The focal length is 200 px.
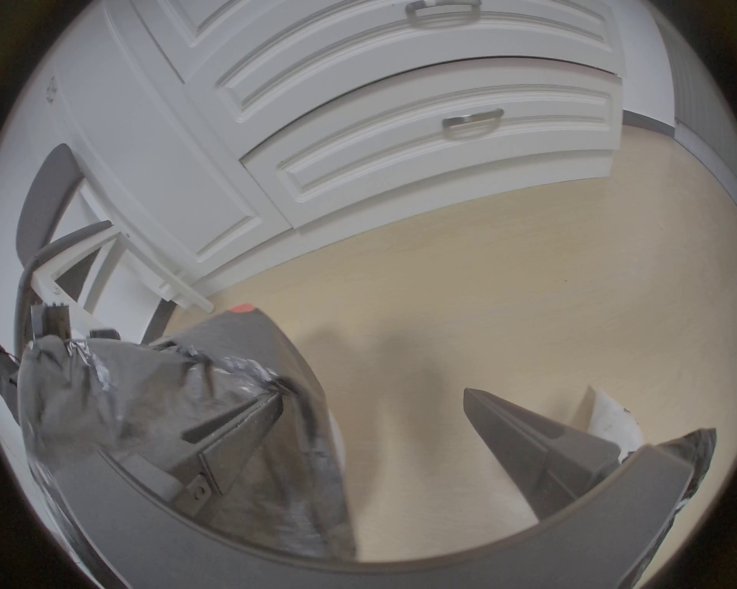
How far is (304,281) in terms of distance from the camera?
43.1cm

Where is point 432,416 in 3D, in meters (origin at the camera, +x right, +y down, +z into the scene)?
(0.072, 0.137, 0.197)

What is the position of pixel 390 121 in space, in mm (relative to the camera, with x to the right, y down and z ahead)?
(35, -273, 251)

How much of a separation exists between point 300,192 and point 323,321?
0.25m

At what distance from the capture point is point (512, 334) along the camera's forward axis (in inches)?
8.21

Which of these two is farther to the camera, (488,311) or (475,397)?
(488,311)

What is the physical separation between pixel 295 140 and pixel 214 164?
0.580 ft

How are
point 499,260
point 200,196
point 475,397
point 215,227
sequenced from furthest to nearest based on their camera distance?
point 215,227 → point 200,196 → point 499,260 → point 475,397

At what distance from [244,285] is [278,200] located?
31.8 cm

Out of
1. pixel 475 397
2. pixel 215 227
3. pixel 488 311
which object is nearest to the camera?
pixel 475 397

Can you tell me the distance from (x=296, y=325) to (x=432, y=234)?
310mm

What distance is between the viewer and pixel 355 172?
32.6 cm

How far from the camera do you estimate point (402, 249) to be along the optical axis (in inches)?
14.42

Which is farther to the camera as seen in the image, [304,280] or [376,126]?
[304,280]

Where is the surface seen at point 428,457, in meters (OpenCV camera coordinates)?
(0.065, 0.175, 0.172)

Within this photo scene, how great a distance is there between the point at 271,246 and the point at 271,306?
156 millimetres

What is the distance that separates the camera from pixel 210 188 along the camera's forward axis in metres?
0.32

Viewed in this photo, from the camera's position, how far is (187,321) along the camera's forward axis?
0.63 metres

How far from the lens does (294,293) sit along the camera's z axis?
0.42m

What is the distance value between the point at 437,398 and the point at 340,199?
0.37 m

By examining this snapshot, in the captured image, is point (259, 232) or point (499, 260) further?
point (259, 232)

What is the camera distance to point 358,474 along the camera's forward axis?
0.604ft

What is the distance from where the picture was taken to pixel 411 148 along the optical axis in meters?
0.29
